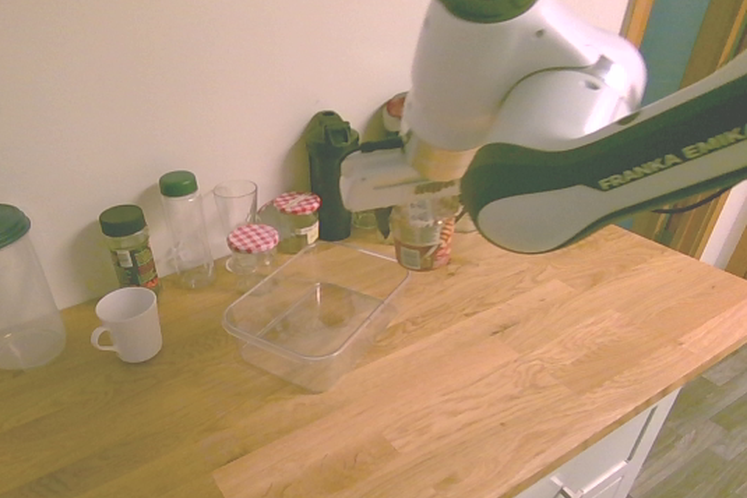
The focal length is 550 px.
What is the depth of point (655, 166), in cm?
32.3
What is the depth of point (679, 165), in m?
0.317
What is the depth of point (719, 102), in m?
0.285
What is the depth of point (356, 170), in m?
0.548
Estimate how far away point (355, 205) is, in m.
0.598
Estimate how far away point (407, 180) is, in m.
0.572
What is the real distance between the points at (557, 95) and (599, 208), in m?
0.090
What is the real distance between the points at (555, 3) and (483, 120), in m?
0.095
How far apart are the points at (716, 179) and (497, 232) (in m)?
0.133
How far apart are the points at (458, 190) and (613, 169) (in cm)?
27.0
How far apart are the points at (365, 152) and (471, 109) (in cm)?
12.1
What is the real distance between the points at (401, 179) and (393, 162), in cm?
2.9
